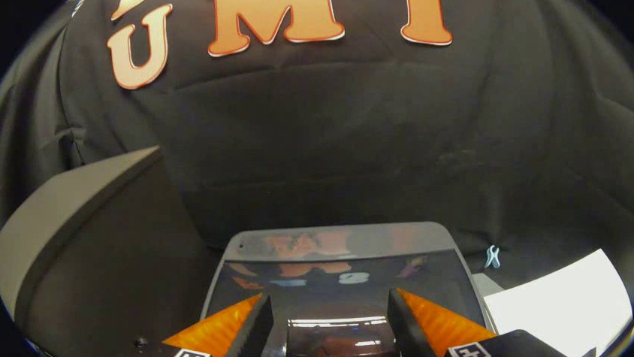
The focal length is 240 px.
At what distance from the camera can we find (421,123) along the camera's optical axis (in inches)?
25.85

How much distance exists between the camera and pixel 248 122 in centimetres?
66.2

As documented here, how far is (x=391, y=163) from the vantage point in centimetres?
72.2

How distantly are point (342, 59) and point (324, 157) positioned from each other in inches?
12.98

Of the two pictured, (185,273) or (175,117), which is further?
(175,117)

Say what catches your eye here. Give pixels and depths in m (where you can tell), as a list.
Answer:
- small pale clip (492, 256): 0.961 m
- white sheet (563, 311)
- drum (340, 349)
- top-loading washing machine (336, 240)
- large grey slanted panel (66, 222)

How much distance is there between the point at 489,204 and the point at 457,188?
0.22 metres

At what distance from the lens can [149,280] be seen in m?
0.20

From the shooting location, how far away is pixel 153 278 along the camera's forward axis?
213mm

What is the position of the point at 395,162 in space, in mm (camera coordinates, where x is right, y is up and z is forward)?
(241, 58, 721)

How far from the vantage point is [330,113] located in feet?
2.12

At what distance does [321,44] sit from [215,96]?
0.34 m

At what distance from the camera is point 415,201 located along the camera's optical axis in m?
0.79

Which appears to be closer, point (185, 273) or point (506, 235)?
point (185, 273)

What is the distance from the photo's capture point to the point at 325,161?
2.368ft

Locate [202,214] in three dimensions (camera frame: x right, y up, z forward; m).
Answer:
(-0.435, -0.149, 0.835)

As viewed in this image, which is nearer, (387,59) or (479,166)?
(387,59)

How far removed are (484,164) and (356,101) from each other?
1.745 feet
